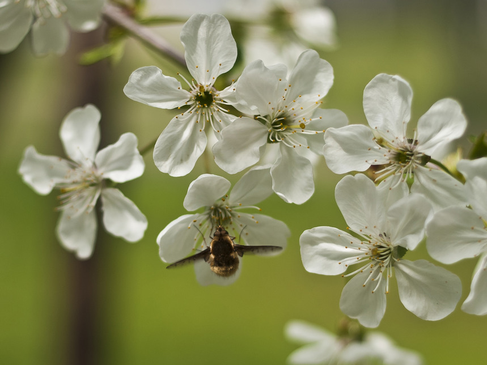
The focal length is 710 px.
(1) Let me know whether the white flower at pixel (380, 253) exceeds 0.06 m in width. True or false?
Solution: false
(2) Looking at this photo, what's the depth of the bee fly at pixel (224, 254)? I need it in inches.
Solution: 5.2
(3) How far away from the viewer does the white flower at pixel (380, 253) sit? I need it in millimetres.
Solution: 128
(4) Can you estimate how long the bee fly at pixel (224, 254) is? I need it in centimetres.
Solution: 2.2
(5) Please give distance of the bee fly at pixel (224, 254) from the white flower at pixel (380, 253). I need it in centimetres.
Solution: 2.9
